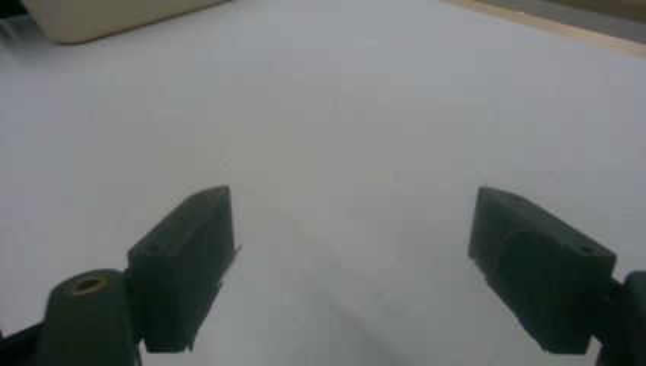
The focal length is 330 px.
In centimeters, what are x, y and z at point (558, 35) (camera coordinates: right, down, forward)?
(25.7, -16.1, 35.8)

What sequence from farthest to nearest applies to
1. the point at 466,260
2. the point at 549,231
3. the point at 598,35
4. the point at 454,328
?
the point at 598,35
the point at 466,260
the point at 454,328
the point at 549,231

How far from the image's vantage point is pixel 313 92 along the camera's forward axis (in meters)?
0.286

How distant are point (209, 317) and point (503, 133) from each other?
233mm

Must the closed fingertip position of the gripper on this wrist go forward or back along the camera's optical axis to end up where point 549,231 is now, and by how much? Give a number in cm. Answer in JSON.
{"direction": "back", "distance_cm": 4.3}

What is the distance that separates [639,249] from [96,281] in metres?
0.246

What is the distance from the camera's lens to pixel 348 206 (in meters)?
0.201

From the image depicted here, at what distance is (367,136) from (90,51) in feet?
1.012

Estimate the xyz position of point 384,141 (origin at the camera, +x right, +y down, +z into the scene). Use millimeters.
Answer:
(45, -31, 242)

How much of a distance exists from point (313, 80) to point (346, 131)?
7.8cm

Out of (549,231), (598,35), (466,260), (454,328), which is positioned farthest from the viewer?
(598,35)

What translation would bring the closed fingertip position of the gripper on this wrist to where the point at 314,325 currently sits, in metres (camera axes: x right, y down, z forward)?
(-0.013, 0.060, 0.041)

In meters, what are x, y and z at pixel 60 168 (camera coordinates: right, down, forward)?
(-0.180, -0.010, 0.225)

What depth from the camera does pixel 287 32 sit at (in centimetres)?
36.9

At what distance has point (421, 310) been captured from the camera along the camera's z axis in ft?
0.520

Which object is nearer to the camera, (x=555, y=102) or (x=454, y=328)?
(x=454, y=328)

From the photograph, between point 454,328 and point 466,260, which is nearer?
point 454,328

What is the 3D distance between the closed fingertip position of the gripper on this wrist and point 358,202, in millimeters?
92

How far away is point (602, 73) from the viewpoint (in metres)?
0.303

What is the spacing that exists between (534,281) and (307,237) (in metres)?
0.128

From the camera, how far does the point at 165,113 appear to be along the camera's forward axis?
26.7cm

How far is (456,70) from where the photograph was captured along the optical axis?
30.9 cm

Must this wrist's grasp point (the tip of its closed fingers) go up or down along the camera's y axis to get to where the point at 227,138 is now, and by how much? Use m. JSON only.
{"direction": "up", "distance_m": 0.040}

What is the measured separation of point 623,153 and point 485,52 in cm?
15.8

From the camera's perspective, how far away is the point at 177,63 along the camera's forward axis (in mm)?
323

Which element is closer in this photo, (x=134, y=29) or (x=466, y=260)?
(x=466, y=260)

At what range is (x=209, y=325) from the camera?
0.505ft
